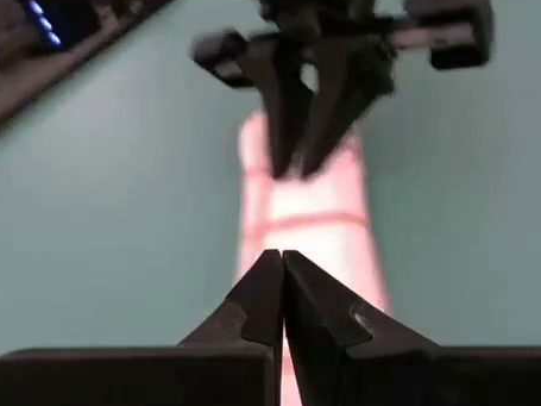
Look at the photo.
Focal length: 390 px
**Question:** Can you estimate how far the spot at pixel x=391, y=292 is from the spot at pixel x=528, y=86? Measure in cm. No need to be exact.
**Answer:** 20

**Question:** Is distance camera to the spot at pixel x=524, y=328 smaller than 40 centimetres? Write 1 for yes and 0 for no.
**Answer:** 1

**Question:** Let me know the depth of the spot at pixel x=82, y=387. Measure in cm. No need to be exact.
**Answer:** 4

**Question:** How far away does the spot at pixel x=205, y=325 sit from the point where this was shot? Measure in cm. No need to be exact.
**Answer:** 7

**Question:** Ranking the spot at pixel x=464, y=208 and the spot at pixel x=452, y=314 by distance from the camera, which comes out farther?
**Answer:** spot at pixel x=464, y=208

